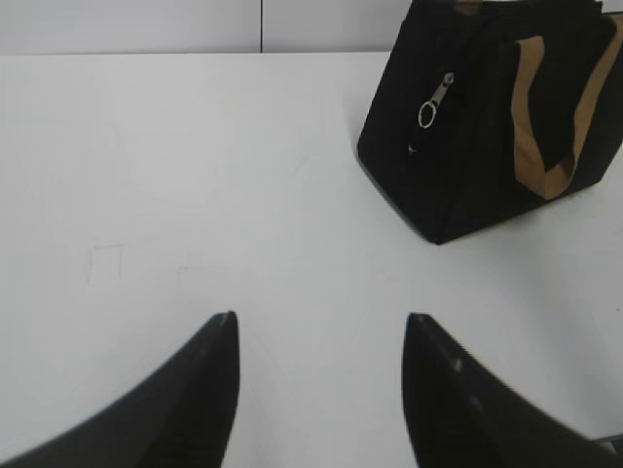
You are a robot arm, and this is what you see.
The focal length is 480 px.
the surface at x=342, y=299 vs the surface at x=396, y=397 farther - the surface at x=342, y=299
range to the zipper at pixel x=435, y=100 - 377 mm
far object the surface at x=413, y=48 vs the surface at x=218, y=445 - the surface at x=413, y=48
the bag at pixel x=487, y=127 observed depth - 358 mm
